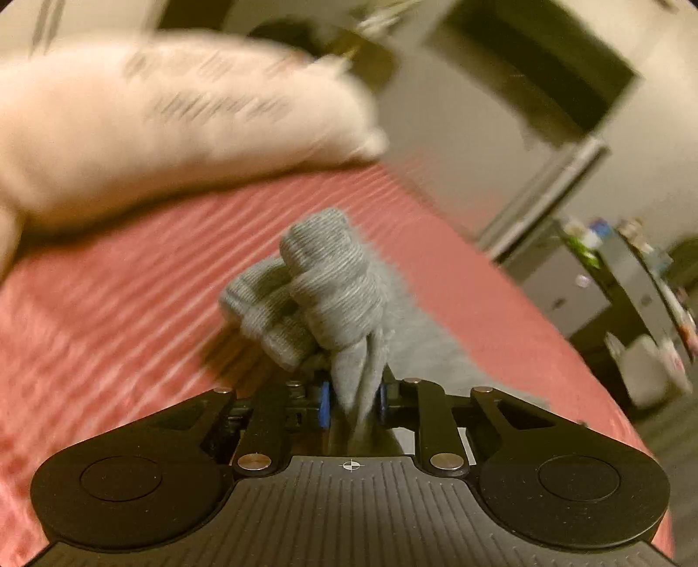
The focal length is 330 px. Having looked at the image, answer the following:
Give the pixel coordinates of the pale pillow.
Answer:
(174, 114)

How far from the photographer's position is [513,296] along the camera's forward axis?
512 mm

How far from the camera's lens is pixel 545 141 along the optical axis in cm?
150.3

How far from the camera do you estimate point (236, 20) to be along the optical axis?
1656 millimetres

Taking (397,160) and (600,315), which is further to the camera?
(397,160)

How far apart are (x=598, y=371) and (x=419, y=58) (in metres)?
2.152

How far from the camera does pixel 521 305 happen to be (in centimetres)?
51.3

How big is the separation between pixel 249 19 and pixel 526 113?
1941 millimetres

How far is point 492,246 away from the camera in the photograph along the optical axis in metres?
1.682

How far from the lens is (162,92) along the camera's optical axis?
0.162 m

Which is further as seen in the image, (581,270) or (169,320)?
(581,270)

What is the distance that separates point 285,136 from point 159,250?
0.163 meters

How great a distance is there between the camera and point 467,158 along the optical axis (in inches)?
69.52

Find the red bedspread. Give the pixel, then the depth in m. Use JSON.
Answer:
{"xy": [108, 314], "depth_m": 0.168}

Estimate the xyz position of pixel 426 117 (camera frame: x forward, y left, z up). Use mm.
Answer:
(1743, -468, 1057)

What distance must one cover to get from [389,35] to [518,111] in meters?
0.918

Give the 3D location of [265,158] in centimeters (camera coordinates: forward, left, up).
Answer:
(29.4, 8.2, 13.0)

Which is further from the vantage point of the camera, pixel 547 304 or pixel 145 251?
pixel 547 304

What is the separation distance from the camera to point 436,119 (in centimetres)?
172.7
